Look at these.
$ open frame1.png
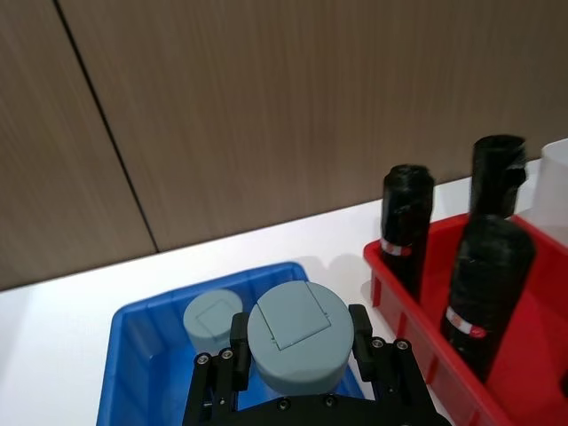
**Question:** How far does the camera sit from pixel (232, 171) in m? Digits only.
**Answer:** 0.451

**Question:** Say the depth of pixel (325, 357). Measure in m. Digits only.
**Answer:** 0.156

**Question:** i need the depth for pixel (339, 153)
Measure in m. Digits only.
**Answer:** 0.484

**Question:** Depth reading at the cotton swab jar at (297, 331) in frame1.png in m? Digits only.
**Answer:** 0.161

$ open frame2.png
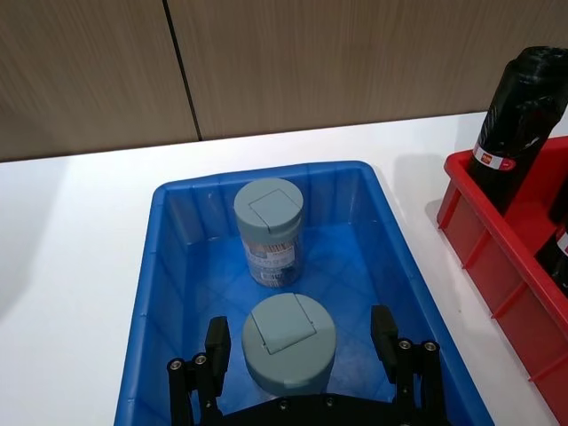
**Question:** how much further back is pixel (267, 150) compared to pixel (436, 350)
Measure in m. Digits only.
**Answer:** 0.268

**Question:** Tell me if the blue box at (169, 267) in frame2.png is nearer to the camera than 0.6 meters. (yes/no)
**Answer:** yes

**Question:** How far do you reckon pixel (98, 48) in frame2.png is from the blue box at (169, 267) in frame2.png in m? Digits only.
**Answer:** 0.246

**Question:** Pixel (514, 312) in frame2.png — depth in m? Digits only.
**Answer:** 0.242

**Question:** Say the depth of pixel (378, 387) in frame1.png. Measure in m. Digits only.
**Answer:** 0.145

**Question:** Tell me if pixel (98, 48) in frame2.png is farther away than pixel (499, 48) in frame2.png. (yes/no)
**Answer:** no

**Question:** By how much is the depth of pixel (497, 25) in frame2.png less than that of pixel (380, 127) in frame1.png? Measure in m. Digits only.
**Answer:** 0.092

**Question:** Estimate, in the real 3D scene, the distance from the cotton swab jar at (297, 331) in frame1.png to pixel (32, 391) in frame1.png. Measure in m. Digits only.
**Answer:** 0.314

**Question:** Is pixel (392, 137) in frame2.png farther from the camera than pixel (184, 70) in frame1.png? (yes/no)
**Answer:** yes

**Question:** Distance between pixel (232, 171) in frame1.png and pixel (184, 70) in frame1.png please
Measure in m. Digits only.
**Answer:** 0.133

